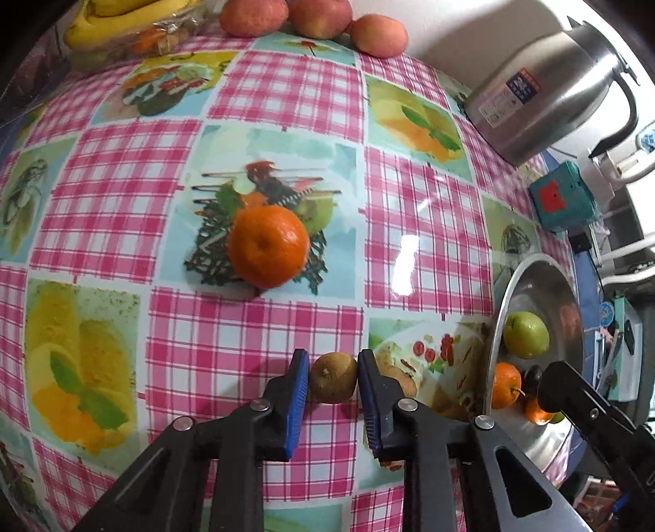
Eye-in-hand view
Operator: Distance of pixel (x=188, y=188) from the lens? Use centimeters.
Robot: It's about 13.6 centimeters away.
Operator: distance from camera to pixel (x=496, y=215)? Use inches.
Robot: It's roughly 8.4 inches from the lens.
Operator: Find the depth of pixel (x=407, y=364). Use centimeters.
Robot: 14.6 centimeters from the camera.
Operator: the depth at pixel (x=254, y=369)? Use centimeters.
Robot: The camera is 12.1 centimeters from pixel (x=254, y=369).
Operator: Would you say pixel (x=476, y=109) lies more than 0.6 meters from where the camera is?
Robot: Nope
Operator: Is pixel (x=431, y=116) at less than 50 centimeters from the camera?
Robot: Yep
